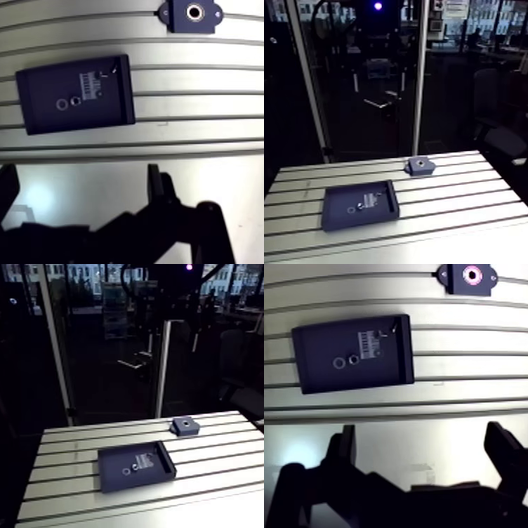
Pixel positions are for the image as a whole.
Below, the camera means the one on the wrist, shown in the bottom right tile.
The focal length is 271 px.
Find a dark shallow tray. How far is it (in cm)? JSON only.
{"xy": [317, 373], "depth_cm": 50.6}
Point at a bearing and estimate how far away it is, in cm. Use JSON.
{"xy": [340, 363], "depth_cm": 49.8}
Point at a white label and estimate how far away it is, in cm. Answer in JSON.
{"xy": [369, 340], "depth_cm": 48.3}
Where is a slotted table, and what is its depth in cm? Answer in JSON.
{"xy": [486, 376], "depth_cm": 51.6}
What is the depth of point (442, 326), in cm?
48.5
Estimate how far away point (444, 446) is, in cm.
55.8
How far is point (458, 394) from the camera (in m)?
0.527
